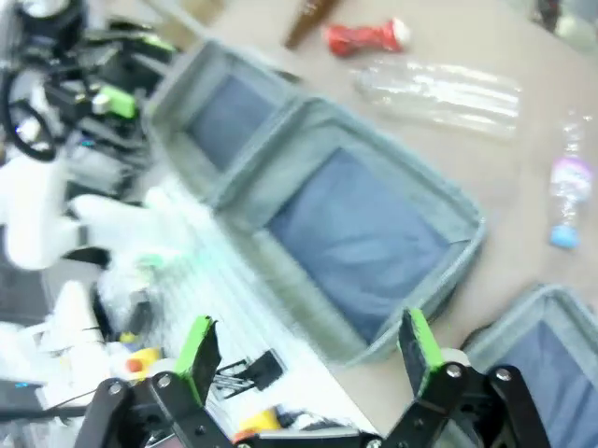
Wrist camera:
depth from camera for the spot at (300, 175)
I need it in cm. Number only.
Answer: 48.2
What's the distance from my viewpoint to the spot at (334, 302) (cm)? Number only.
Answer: 44.0
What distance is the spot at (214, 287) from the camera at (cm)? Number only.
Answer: 72.9
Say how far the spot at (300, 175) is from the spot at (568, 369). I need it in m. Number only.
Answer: 0.441
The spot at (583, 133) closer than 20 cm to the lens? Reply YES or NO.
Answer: NO.
